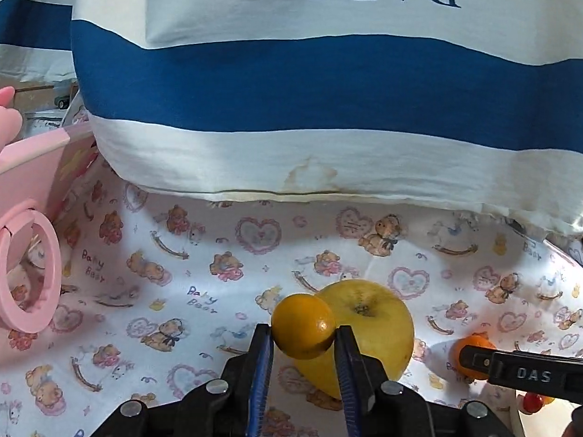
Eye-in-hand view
Determine the distance from the large yellow apple at (381,323) to the bear-print cloth at (170,282). [cm]
19.0

Test: the orange at (302,323) width greater than 5 cm?
No

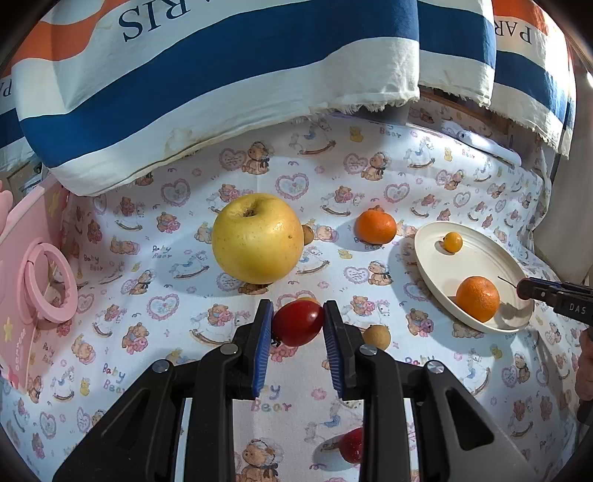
Determine the distance from the small glossy red tomato at (297,322) to the small yellow fruit at (451,243). [cm]
25.6

Test: the apple at (258,241) width greater than 4 cm?
Yes

